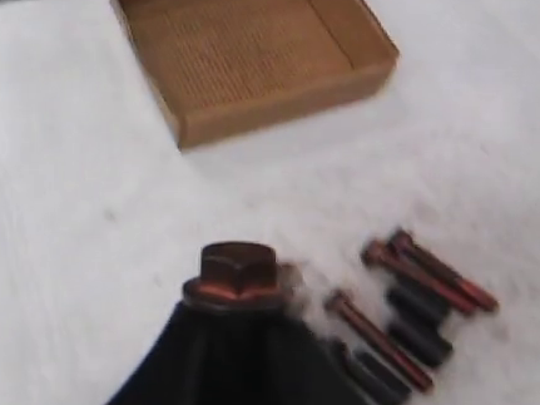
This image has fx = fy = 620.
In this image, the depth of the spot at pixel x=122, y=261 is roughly 35.5 cm.
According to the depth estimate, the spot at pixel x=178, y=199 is 38.2 cm from the camera.
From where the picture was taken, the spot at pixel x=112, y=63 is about 42.8 cm away.
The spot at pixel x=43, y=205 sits 36.4 cm from the camera.
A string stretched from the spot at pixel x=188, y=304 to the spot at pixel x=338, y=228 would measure 28.9 cm.
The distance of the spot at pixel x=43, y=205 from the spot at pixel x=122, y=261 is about 6.1 cm.
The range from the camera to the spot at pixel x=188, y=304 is 10.9 cm.
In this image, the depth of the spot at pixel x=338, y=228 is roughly 39.2 cm.
